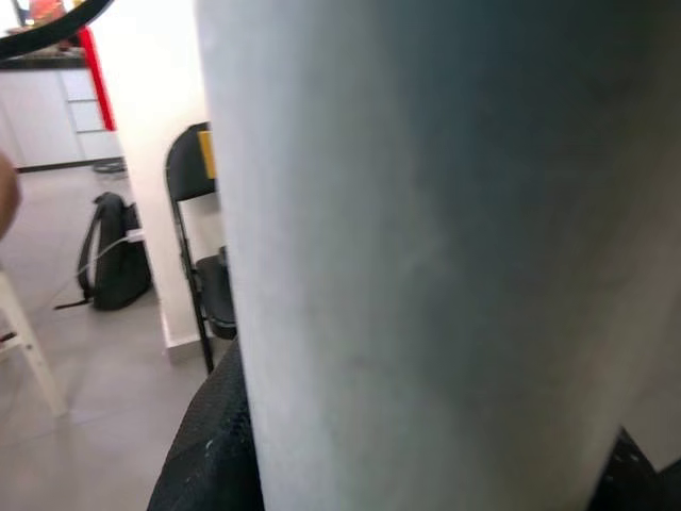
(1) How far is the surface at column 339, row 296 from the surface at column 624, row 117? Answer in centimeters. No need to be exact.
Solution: I'd say 4 centimeters.
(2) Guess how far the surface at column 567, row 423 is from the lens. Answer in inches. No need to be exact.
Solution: Roughly 2 inches.
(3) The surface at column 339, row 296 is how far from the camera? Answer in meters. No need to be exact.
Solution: The depth is 0.06 meters.
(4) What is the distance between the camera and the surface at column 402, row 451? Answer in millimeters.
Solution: The surface at column 402, row 451 sits about 62 millimeters away.
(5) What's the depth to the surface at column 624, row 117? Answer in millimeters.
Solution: Close to 50 millimeters.
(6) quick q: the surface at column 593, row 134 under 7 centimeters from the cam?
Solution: yes
